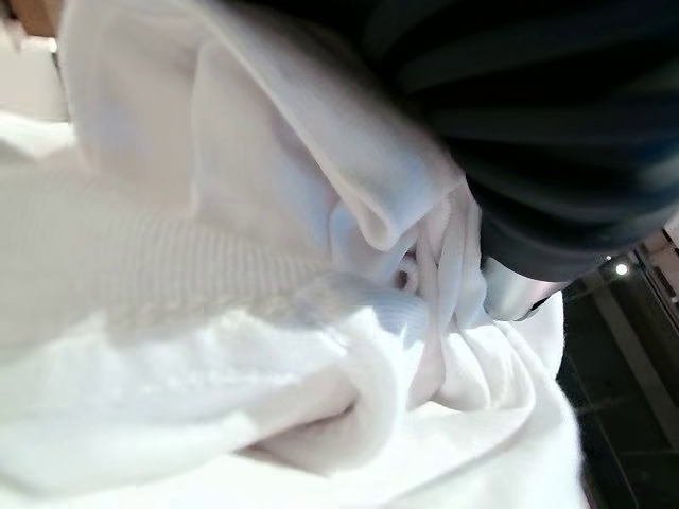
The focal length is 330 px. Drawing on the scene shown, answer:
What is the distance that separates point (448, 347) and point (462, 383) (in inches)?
0.50

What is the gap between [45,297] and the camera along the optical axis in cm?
6.8

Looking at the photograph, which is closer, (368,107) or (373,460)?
(368,107)

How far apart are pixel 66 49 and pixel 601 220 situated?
9.8 centimetres

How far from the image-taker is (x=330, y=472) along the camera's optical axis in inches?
2.92

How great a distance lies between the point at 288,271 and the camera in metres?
0.07

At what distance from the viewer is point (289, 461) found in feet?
0.24

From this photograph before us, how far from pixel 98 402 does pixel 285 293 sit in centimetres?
3.6

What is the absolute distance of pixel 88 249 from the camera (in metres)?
0.07

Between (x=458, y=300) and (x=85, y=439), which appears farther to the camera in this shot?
(x=458, y=300)

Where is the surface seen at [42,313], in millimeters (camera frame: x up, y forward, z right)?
(-8, 66, -62)

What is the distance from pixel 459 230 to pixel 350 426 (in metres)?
0.05

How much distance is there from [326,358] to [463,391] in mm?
48

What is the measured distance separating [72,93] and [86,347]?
0.05 metres

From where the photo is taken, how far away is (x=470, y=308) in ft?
0.27

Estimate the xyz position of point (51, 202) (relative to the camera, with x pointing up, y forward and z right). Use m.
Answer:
(0.017, 0.075, -0.068)

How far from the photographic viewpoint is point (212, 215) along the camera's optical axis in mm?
71

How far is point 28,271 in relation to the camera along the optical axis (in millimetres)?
71

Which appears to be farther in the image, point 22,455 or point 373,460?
point 373,460

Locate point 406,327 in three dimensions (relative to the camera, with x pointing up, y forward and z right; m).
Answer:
(-0.011, 0.069, 0.012)

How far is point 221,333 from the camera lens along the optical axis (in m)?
0.06
